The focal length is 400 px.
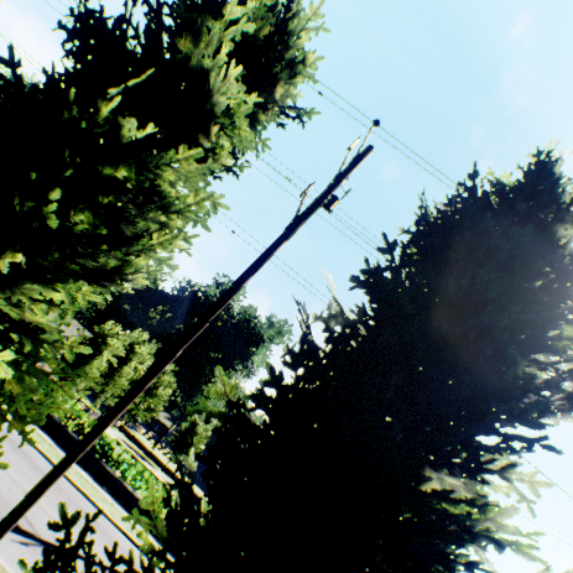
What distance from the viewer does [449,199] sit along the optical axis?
5901 mm

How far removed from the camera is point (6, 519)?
567cm

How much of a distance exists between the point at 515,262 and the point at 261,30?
16.7 feet

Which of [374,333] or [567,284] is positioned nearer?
[374,333]

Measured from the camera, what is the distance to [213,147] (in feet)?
20.0

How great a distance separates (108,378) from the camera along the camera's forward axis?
2653 cm

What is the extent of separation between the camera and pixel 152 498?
544 cm

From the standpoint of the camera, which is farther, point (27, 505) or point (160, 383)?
point (160, 383)

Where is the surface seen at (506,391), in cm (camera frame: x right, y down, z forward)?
(223, 108, 417)

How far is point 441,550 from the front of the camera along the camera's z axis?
12.4 feet

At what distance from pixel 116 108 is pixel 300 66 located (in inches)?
123

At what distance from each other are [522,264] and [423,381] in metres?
2.13

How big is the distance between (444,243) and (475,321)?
168 cm

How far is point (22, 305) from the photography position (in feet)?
15.0

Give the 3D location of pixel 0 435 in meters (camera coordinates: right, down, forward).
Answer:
(-10.38, 5.40, 13.53)

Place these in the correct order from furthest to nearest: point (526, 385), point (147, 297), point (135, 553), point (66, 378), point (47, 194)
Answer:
point (147, 297)
point (66, 378)
point (135, 553)
point (526, 385)
point (47, 194)

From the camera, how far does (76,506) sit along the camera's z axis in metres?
13.4

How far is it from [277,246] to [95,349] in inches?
693

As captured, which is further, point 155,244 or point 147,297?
point 147,297

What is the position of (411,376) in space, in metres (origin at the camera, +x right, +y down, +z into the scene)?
(1.40, 1.03, 4.55)

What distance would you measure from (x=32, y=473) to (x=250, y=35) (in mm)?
14696

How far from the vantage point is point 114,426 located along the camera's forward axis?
153 ft

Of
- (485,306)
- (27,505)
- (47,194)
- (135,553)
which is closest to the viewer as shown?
(47,194)
